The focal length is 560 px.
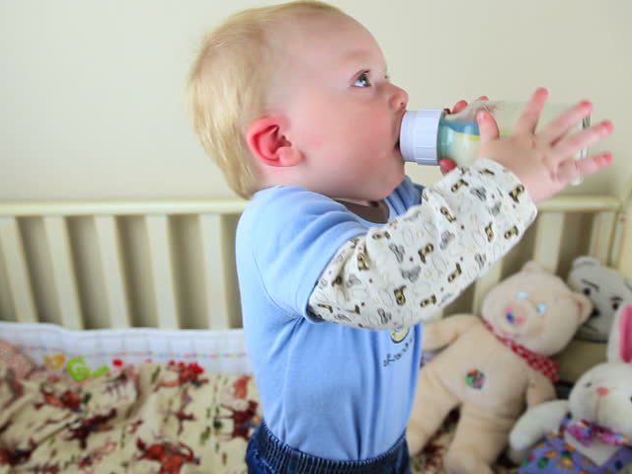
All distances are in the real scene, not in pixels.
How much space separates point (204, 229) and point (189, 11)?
1.57 feet

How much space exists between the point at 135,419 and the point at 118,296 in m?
0.30

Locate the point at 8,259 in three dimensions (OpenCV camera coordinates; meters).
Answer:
(-0.75, 0.05, 1.33)

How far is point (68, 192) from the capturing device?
4.37 ft

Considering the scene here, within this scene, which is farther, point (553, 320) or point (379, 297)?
point (553, 320)

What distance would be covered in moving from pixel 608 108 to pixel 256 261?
978 mm

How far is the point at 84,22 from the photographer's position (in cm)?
121

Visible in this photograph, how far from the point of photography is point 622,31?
1.15 m

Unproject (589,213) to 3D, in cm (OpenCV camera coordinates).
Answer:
(62, -5, 129)

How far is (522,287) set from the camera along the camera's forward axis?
117cm

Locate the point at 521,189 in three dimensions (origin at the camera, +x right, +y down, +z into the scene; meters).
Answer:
(0.15, -0.04, 0.42)

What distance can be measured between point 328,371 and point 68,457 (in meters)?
0.80

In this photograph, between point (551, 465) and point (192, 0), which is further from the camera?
point (192, 0)

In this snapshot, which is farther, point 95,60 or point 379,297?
point 95,60

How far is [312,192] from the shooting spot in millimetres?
530

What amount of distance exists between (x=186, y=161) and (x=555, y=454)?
0.96 m

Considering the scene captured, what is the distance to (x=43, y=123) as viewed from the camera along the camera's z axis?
1.29m

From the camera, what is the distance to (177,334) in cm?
136

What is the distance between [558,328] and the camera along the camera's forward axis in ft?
3.67

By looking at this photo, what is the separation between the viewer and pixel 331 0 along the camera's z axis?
1.16m

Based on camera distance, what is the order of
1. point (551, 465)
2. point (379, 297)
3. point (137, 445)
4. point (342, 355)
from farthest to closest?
point (137, 445) → point (551, 465) → point (342, 355) → point (379, 297)

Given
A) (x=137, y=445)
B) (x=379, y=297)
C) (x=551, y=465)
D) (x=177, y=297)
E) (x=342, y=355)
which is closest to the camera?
(x=379, y=297)

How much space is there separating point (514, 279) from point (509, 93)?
39cm
